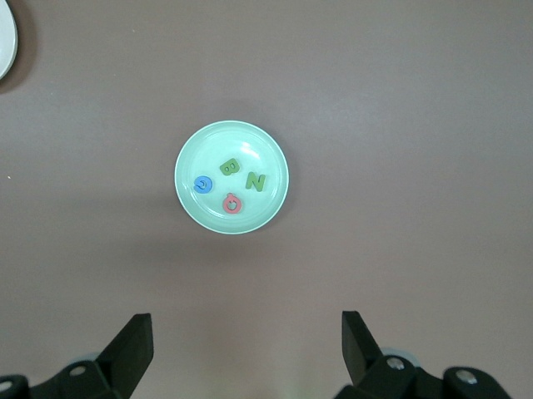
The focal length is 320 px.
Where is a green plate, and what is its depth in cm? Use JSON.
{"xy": [251, 141], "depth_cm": 57.0}
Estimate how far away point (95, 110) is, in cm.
57.1
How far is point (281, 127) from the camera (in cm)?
57.1
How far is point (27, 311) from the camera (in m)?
0.631
